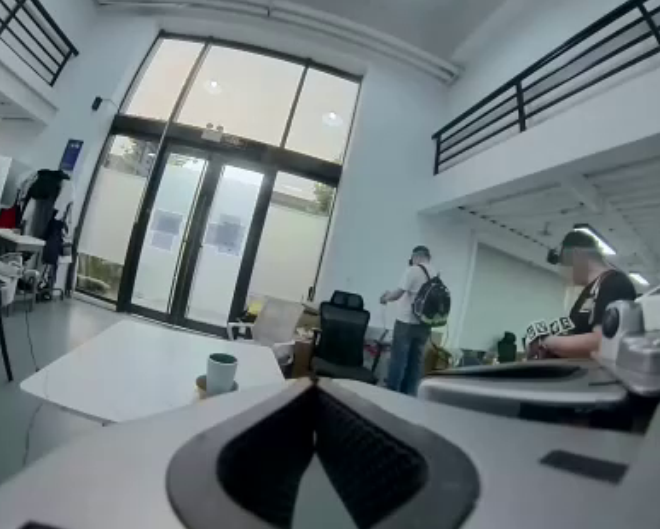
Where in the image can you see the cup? x=222, y=372
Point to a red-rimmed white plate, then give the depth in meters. I can't tell, because I don't see any red-rimmed white plate.
